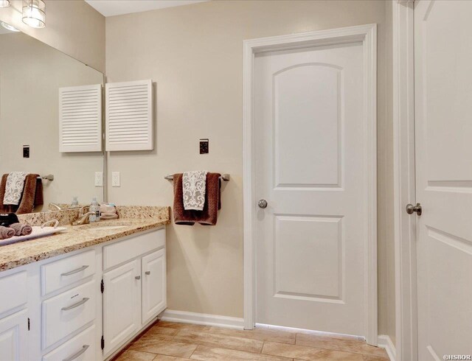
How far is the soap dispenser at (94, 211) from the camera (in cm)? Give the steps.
Opposite edges: (94, 197), (94, 221)
Physical span ≈ 19.1 cm
Apparent span = 221 - 197 = 24 px
Focal length ≈ 280 px
Depth = focal length × physical span / apparent span = 280 × 19.1 / 24 = 222.8 cm
